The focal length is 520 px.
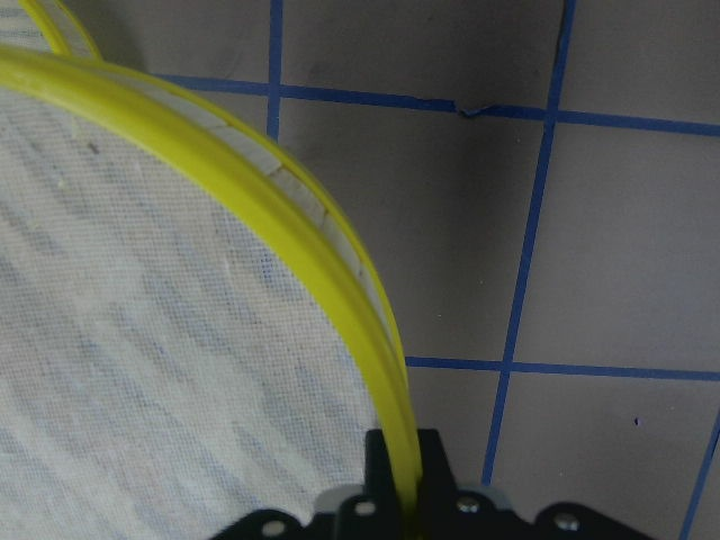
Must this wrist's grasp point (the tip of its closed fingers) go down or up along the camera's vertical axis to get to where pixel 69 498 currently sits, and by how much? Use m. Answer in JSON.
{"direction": "down", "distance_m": 0.030}

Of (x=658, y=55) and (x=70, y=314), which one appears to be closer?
(x=70, y=314)

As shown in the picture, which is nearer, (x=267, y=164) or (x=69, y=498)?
(x=267, y=164)

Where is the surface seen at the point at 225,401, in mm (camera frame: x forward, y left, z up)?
(183, 48, -45)

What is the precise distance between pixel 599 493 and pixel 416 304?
0.989 feet

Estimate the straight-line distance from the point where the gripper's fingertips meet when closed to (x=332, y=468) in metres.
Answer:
0.028

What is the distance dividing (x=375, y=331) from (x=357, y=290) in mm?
10

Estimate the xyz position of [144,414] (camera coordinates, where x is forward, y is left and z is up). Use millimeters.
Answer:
(193, 80, -53)

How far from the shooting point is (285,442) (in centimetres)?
18.0

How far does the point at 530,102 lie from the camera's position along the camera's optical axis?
1.453 feet

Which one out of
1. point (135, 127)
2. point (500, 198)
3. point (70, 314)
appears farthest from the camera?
point (500, 198)

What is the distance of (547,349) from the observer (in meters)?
0.509

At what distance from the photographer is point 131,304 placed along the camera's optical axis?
0.583 ft

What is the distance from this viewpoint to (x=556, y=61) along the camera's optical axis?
434 mm

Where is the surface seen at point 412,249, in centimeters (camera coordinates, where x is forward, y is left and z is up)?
(47.4, -4.6, 2.1)

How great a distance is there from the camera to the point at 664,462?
556mm

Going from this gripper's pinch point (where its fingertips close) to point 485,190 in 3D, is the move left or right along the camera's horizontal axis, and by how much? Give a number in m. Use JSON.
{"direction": "right", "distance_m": 0.097}

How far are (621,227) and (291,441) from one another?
0.410 meters

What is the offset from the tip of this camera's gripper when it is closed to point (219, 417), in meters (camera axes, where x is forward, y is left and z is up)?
(0.026, 0.063, 0.006)

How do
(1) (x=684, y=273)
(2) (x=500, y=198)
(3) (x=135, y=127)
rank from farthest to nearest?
(1) (x=684, y=273)
(2) (x=500, y=198)
(3) (x=135, y=127)

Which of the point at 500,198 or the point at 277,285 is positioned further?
the point at 500,198

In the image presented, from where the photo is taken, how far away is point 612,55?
1.429 feet

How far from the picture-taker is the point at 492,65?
0.433 m

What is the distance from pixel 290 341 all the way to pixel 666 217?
0.441 meters

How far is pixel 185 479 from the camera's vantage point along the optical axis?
7.75 inches

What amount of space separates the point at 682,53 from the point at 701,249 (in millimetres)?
178

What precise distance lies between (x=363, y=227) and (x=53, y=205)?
1.041ft
